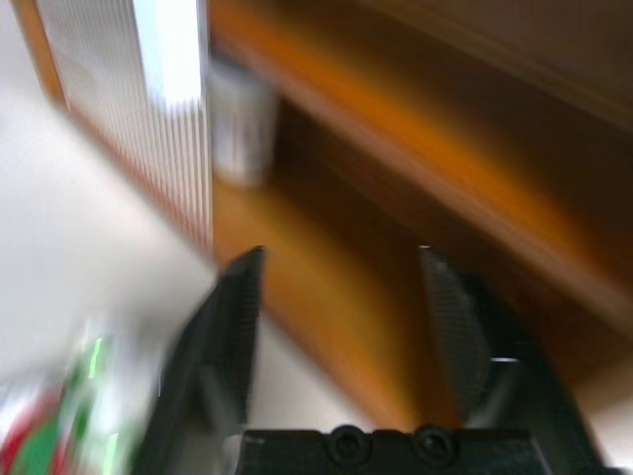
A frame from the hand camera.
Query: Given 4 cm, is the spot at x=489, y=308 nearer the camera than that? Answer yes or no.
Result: no
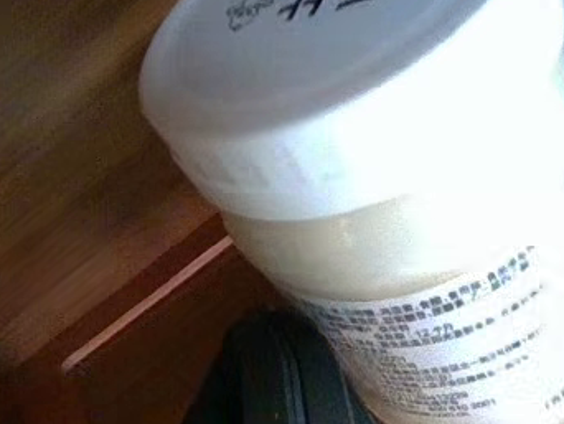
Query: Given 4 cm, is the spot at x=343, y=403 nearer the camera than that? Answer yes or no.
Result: no
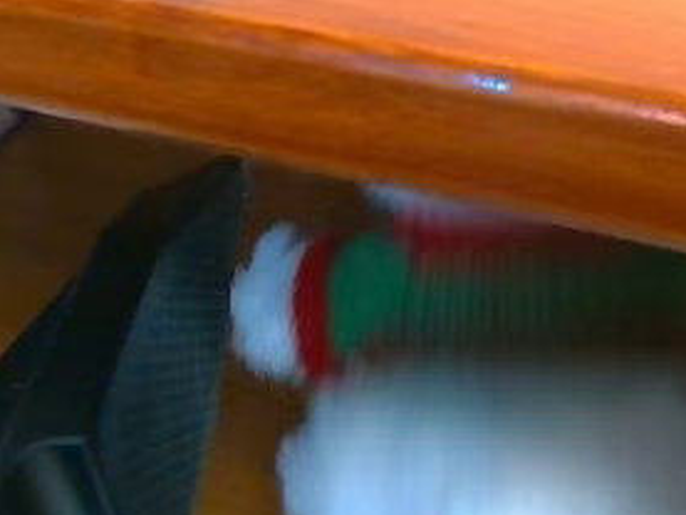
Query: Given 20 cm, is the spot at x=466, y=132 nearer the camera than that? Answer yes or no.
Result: yes
